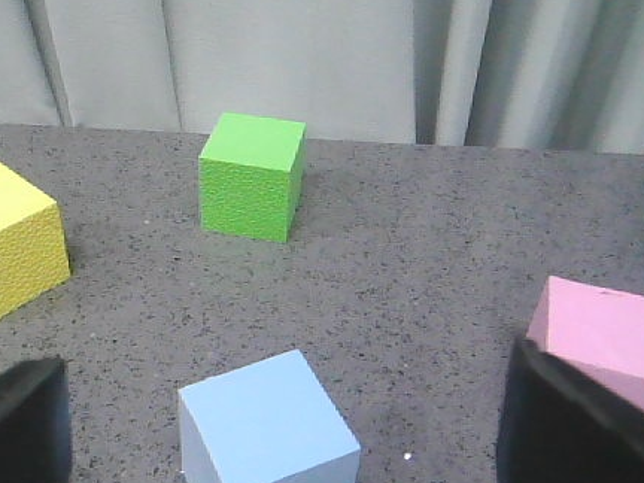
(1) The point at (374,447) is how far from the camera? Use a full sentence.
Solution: The estimated depth of the point at (374,447) from the camera is 0.378 meters.
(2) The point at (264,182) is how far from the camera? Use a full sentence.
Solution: The estimated depth of the point at (264,182) from the camera is 0.467 meters.
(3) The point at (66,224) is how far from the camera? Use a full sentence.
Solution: The estimated depth of the point at (66,224) from the camera is 0.494 meters.
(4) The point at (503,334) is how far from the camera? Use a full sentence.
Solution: The estimated depth of the point at (503,334) from the camera is 0.449 meters.
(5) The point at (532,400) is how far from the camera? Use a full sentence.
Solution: The estimated depth of the point at (532,400) from the camera is 0.100 meters.
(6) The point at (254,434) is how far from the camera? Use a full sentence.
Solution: The estimated depth of the point at (254,434) from the camera is 0.305 meters.
